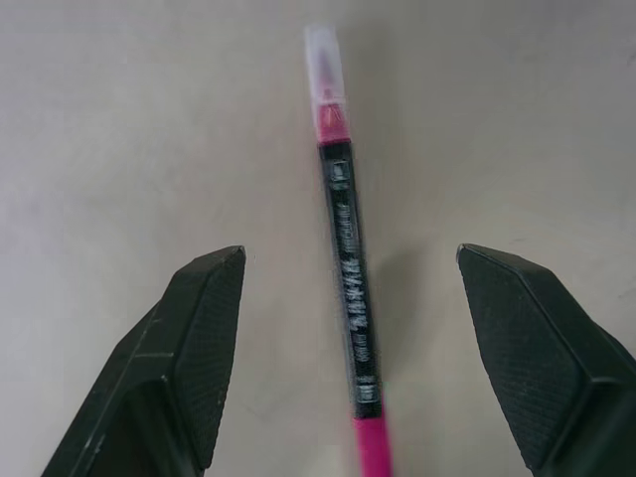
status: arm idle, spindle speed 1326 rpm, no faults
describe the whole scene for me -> A slim pen-like item with pink ends, a black printed middle and a pale translucent tip lies on a plain greyish surface. Two dark gripper fingers come in from the lower left and lower right, open on either side of it. Nothing else is in view.
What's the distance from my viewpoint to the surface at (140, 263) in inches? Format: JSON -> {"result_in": 4.6}
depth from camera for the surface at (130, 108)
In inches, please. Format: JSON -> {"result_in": 4.5}
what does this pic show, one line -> A wrist camera view of an open dark gripper over a thin pink and black pen-like item on a plain light surface.
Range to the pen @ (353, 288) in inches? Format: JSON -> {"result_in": 4.3}
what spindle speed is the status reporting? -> The spindle speed is reported as 1326 rpm.
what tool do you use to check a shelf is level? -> A spirit level
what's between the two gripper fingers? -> A slim pink and black pen-like stick is lying between the fingers.
